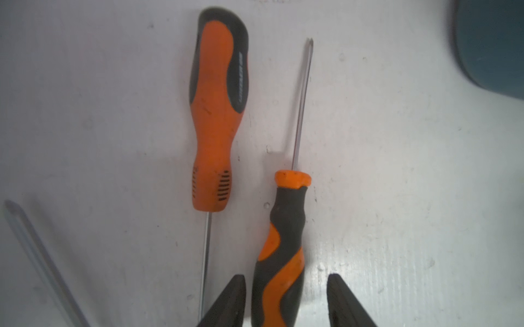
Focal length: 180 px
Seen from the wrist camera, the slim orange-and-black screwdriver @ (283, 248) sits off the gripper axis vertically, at 0.012 m up.
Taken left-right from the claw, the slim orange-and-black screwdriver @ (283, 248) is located 0.005 m right.
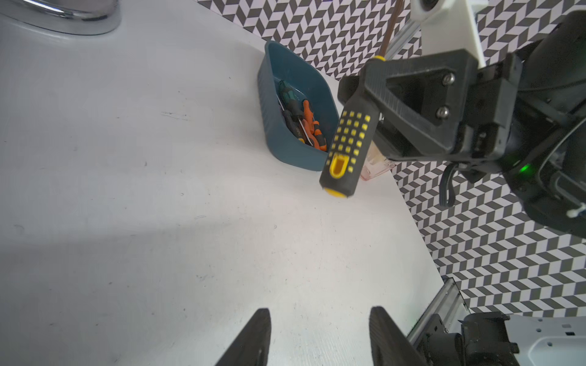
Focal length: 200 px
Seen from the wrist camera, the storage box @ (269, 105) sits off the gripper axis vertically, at 0.055 m up.
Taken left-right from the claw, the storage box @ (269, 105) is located 0.061 m left.
